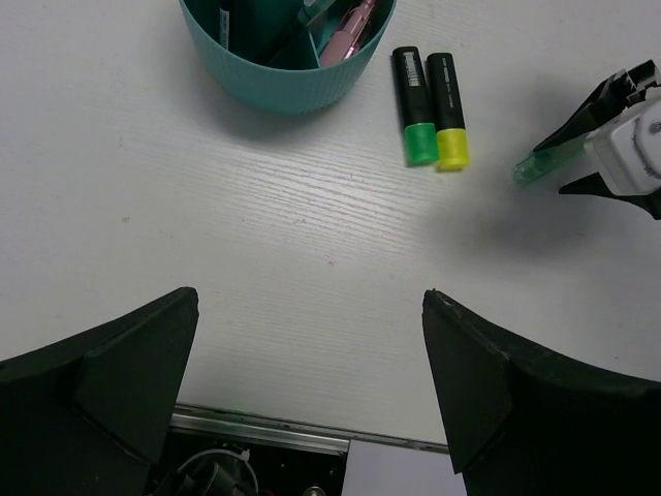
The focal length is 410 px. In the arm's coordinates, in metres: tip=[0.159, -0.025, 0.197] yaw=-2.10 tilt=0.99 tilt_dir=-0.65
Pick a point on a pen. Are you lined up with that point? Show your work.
Pen: at (414, 102)
Spot straight below the gripper: (277, 293)
Gap right in the picture ~ 0.115 m
Gap up in the picture ~ 0.164 m
Picture right, in the arm's axes = (cos(yaw), sin(yaw)) = (cos(-2.10), sin(-2.10)) = (-0.505, -0.863)
Picture up, in the arm's axes = (-sin(yaw), cos(yaw)) = (0.863, -0.505)
Move = gap right * picture right + gap up * picture up = 0.115 * (-0.505, -0.863) + 0.164 * (0.863, -0.505) = (0.083, -0.182) m
New position = tip + move = (0.159, -0.025) + (0.083, -0.182) = (0.242, -0.207) m
Distance to move = sqrt(0.083**2 + (-0.182)**2) = 0.200 m
Lined up (within 0.02 m)? 0.200 >= 0.02, so no
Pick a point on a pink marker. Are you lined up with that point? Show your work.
Pink marker: at (345, 41)
Spot straight below the gripper: (277, 293)
Gap right in the picture ~ 0.045 m
Gap up in the picture ~ 0.188 m
Picture right, in the arm's axes = (cos(yaw), sin(yaw)) = (cos(-2.10), sin(-2.10)) = (-0.505, -0.863)
Picture up, in the arm's axes = (-sin(yaw), cos(yaw)) = (0.863, -0.505)
Move = gap right * picture right + gap up * picture up = 0.045 * (-0.505, -0.863) + 0.188 * (0.863, -0.505) = (0.140, -0.134) m
New position = tip + move = (0.159, -0.025) + (0.140, -0.134) = (0.299, -0.159) m
Distance to move = sqrt(0.140**2 + (-0.134)**2) = 0.194 m
Lined up (within 0.02 m)? 0.194 >= 0.02, so no
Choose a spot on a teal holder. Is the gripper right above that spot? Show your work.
Teal holder: at (294, 87)
Spot straight below the gripper: (277, 293)
Gap right in the picture ~ 0.006 m
Gap up in the picture ~ 0.141 m
Picture right, in the arm's axes = (cos(yaw), sin(yaw)) = (cos(-2.10), sin(-2.10)) = (-0.505, -0.863)
Picture up, in the arm's axes = (-sin(yaw), cos(yaw)) = (0.863, -0.505)
Move = gap right * picture right + gap up * picture up = 0.006 * (-0.505, -0.863) + 0.141 * (0.863, -0.505) = (0.119, -0.076) m
New position = tip + move = (0.159, -0.025) + (0.119, -0.076) = (0.278, -0.101) m
Distance to move = sqrt(0.119**2 + (-0.076)**2) = 0.141 m
Lined up (within 0.02 m)? 0.141 >= 0.02, so no
